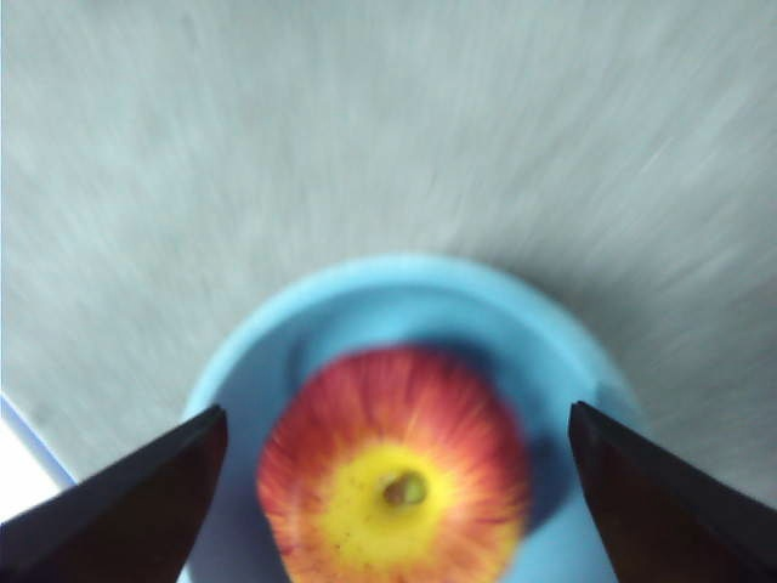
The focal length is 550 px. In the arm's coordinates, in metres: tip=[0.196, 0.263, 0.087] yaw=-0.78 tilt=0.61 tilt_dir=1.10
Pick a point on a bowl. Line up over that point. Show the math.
Bowl: pixel (468, 309)
Going straight down, the gripper lands at: (402, 421)
Error right in the picture ≈ 0.012 m
Error up in the picture ≈ 0.032 m
Picture right, in the arm's axes = (cos(yaw), sin(yaw)) = (cos(-0.78), sin(-0.78)) = (0.711, -0.703)
Picture up, in the arm's axes = (-sin(yaw), cos(yaw)) = (0.703, 0.711)
Move = error right · picture right + error up · picture up = 0.012 · (0.711, -0.703) + 0.032 · (0.703, 0.711) = (0.031, 0.014) m
Goal = tip + move = (0.196, 0.263) + (0.031, 0.014) = (0.227, 0.277) m
Distance to move = √(0.031² + 0.014²) = 0.034 m
Lined up before moving (within 0.02 m)? 0.034 ≥ 0.02, so no
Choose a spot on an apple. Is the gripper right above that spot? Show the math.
Apple: pixel (392, 473)
Going straight down, the gripper lands at: (402, 421)
Error right in the picture ≈ -0.002 m
Error up in the picture ≈ -0.011 m
Picture right, in the arm's axes = (cos(yaw), sin(yaw)) = (cos(-0.78), sin(-0.78)) = (0.711, -0.703)
Picture up, in the arm's axes = (-sin(yaw), cos(yaw)) = (0.703, 0.711)
Move = error right · picture right + error up · picture up = -0.002 · (0.711, -0.703) + (-0.011) · (0.703, 0.711) = (-0.009, -0.006) m
Goal = tip + move = (0.196, 0.263) + (-0.009, -0.006) = (0.187, 0.257) m
Distance to move = √((-0.009)² + (-0.006)²) = 0.011 m
Lined up (within 0.02 m)? 0.011 < 0.02, so yes
